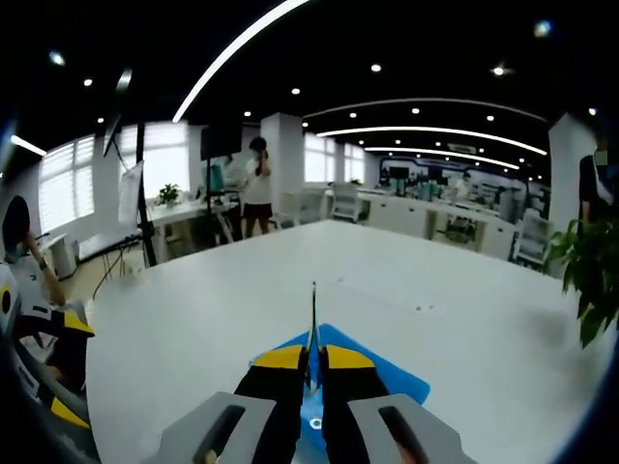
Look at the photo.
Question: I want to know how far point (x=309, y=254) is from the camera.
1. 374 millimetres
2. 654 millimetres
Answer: 2

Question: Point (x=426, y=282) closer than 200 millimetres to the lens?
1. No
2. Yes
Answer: 1

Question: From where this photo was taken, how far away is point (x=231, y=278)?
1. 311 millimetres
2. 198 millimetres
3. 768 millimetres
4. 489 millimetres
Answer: 4

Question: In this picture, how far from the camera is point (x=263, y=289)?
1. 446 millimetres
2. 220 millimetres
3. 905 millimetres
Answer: 1

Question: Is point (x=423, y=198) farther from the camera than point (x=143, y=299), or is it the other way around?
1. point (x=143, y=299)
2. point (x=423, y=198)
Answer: 2

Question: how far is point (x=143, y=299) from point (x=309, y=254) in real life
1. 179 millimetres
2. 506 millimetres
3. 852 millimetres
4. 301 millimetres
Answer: 2

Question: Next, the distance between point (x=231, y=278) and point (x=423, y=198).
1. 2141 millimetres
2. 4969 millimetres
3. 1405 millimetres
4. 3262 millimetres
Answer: 2

